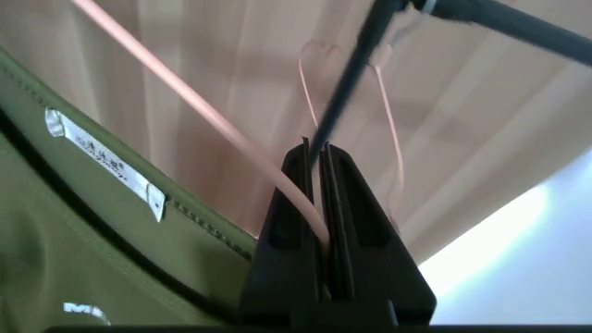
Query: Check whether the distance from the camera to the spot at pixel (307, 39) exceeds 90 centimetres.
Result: No
